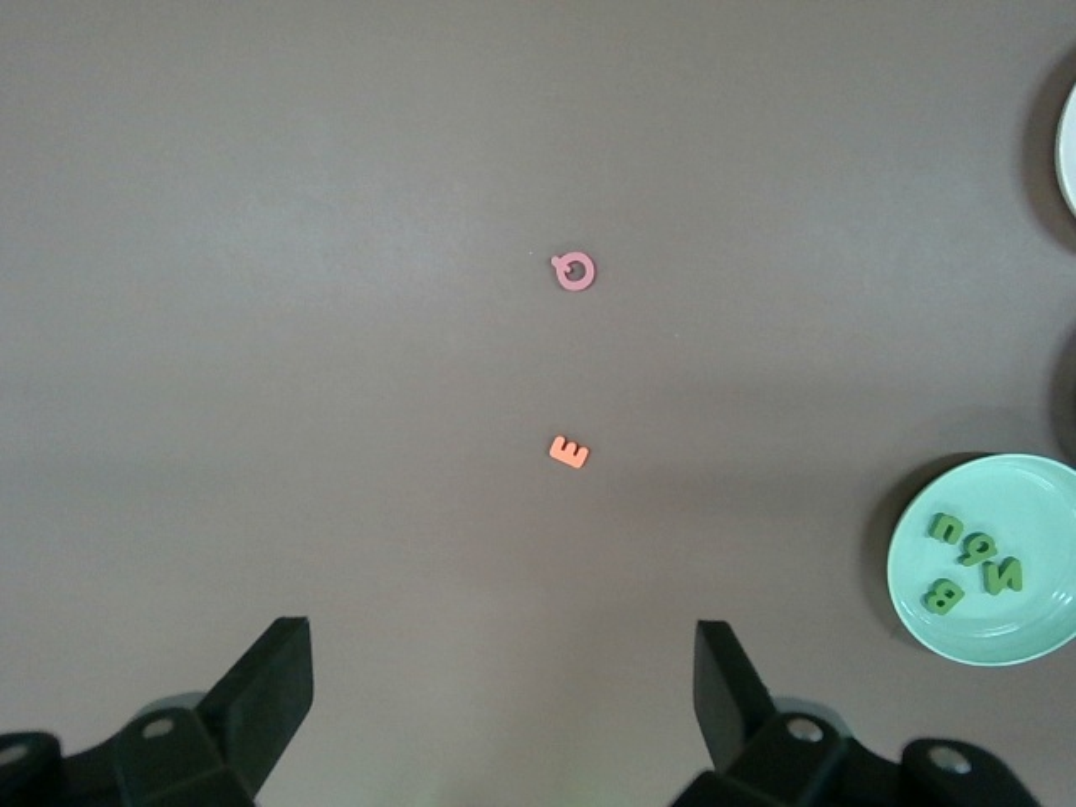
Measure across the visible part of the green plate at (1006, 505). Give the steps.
Physical span ≈ 19.2 cm
Edges: (981, 459), (981, 664)
Span in the image = 664 − 459 = 205 px
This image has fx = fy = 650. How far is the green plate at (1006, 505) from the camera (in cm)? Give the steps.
Distance = focal length × physical span / span in the image = 650 × 19.2 / 205 = 60.9 cm
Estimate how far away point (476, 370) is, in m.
0.59
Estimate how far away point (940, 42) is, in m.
0.53
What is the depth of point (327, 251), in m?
0.57
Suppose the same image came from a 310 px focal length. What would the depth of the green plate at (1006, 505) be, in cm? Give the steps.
Distance = focal length × physical span / span in the image = 310 × 19.2 / 205 = 29.0 cm
